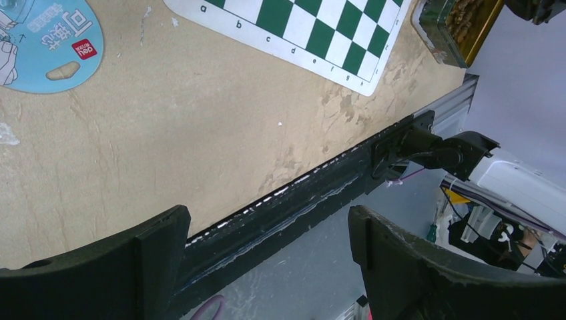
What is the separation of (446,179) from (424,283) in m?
0.870

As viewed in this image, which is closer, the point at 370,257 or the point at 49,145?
the point at 370,257

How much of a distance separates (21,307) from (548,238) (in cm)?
94.7

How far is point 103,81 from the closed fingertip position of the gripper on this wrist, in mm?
183

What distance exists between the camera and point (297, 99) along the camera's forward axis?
0.364 m

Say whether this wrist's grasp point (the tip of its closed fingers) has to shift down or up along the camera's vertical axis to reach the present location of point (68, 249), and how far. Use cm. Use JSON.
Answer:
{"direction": "down", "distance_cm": 5.6}

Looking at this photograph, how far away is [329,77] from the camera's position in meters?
0.381

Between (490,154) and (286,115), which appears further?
(490,154)

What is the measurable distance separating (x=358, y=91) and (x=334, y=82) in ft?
0.191

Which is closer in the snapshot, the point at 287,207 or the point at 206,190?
the point at 206,190

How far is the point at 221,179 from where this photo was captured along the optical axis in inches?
13.44

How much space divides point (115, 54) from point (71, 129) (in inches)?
2.73

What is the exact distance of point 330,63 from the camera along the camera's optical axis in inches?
14.65

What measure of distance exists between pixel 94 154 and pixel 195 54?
12.4cm

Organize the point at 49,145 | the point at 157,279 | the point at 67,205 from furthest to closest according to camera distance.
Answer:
the point at 67,205
the point at 49,145
the point at 157,279

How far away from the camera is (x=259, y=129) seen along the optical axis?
1.135ft

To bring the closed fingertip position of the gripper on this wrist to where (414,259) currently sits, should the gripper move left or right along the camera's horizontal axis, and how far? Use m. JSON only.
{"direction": "right", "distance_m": 0.043}

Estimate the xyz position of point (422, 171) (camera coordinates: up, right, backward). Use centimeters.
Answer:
(-2.2, 33.3, -70.6)

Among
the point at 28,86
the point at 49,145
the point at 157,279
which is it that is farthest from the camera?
the point at 49,145

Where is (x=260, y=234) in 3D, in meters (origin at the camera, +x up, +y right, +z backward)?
(-0.105, -0.039, -0.422)

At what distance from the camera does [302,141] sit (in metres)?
0.402

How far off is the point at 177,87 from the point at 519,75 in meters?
0.716

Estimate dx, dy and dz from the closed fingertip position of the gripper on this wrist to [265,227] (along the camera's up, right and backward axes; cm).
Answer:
(-7.0, -2.4, -27.5)

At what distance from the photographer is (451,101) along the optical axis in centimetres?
65.2

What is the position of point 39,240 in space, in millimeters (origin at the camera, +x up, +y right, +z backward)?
(-67, -214, -245)

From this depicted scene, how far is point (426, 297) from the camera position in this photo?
0.072 m

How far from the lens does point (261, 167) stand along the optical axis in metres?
0.375
